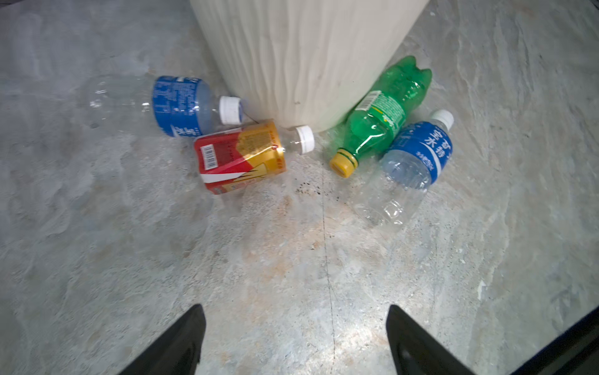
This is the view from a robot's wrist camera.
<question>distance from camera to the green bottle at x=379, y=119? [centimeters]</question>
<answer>About 23.9 cm.</answer>
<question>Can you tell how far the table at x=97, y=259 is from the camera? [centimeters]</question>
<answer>About 24.2 cm.</answer>
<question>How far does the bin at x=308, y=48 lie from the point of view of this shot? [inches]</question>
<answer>About 6.1 in.</answer>
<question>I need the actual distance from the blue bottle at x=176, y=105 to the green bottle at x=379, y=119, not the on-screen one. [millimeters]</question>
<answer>About 223 mm.</answer>
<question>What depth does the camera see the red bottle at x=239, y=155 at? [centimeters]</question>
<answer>About 21.9 cm.</answer>
